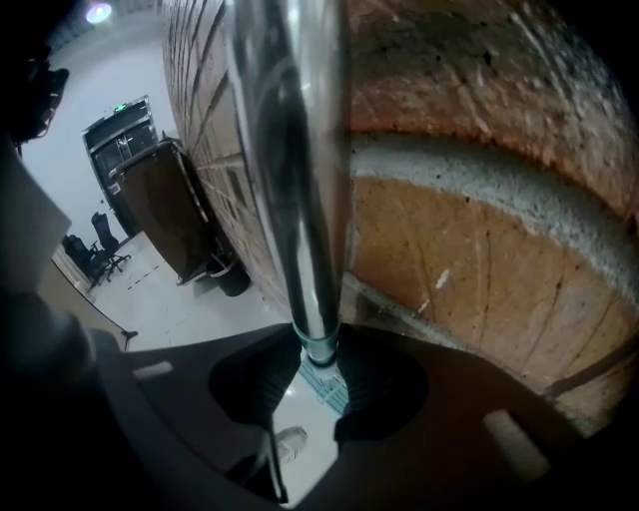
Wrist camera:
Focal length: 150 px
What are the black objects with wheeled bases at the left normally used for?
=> They are used for sitting on, usually at a desk.
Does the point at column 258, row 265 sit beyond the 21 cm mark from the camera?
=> Yep
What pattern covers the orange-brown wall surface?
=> A brick pattern with pale joints
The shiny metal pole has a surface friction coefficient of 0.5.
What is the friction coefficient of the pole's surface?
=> 0.5
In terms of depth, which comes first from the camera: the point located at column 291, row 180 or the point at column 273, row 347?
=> The point located at column 291, row 180
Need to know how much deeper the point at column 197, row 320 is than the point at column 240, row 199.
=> 73.5 cm
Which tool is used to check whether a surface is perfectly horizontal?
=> A spirit level
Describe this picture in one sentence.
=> A dark gripper is around a shiny metal pole beside a brick-patterned wall, with a white room, chairs and a dark door in the background.
